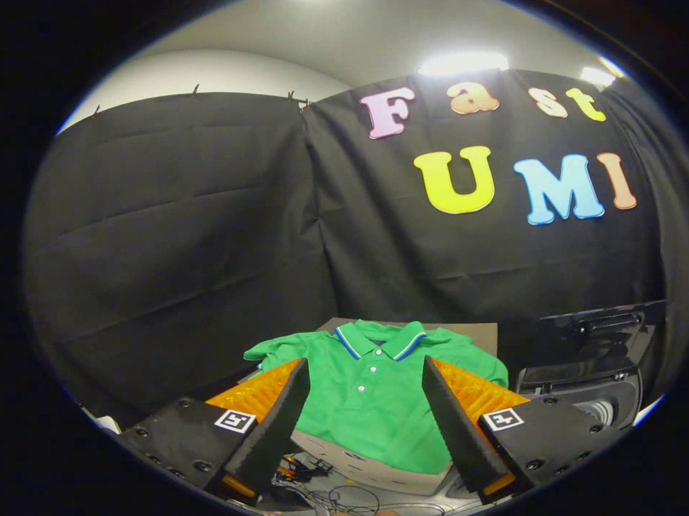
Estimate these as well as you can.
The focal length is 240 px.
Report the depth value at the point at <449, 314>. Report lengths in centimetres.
About 91.7 cm.
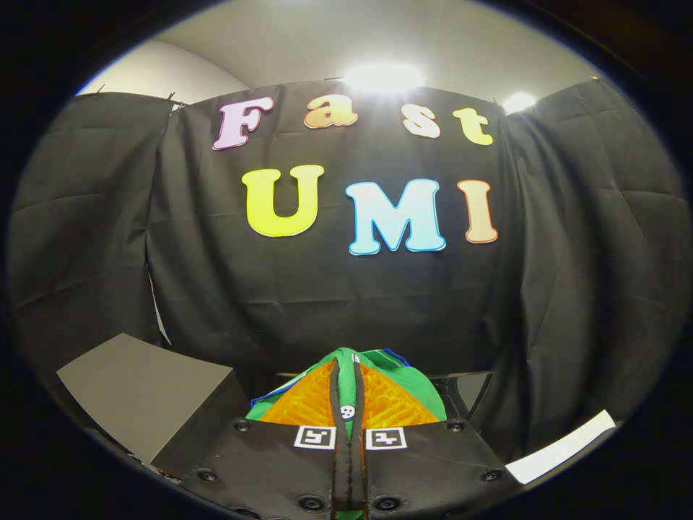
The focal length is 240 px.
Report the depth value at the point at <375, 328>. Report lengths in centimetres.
About 86.2 cm.
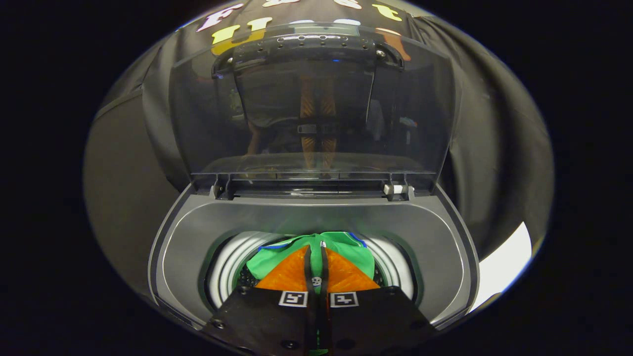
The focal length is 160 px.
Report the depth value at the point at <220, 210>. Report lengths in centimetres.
About 19.0 cm.
